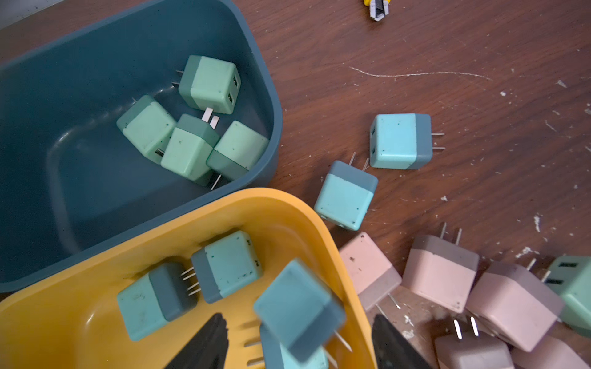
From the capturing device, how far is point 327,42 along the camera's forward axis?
22.7 centimetres

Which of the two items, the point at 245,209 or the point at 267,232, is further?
the point at 267,232

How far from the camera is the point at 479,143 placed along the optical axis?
19.9cm

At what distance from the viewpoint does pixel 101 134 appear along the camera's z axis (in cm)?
21.9

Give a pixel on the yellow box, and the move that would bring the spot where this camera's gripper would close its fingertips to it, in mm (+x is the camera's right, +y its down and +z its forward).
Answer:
(322, 230), offset (16, -33, 31)

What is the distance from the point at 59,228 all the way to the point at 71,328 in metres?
0.088

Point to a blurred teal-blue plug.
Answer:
[299, 311]

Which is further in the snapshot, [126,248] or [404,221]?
[404,221]

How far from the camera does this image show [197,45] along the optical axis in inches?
7.78

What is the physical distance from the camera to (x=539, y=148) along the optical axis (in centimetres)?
19.6

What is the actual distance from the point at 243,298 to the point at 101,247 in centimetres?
10.6

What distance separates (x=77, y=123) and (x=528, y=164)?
44.7cm

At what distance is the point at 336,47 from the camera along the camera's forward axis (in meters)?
0.225

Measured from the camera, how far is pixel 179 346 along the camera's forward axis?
0.177 m

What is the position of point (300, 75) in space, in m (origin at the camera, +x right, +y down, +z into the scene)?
(0.006, -0.125, 0.221)

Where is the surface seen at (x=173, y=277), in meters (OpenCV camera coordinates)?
(-0.100, 0.060, 0.170)

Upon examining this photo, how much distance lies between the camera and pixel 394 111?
209mm

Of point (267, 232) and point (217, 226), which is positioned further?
point (267, 232)

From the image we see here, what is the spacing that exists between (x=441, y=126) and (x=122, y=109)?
0.330 meters
